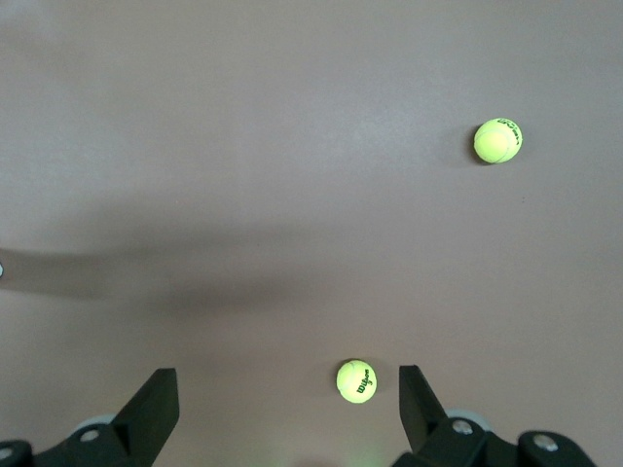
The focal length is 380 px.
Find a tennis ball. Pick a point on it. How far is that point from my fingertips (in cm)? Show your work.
Where the fingertips would meet: at (289, 372), depth ≈ 16.4 cm
Tennis ball: at (498, 138), depth ≈ 54.8 cm
Forward = object depth − fingertip depth = 54.8 − 16.4 = 38.4 cm
Right of the fingertips ≈ 28.2 cm
Down from the fingertips ≈ -20.1 cm
Straight-line distance = √(forward² + right² + down²) = √(38.4² + 28.2² + (-20.1)²) = 51.7 cm
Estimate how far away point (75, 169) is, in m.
0.62
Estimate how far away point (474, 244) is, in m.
0.63
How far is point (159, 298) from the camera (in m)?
0.66
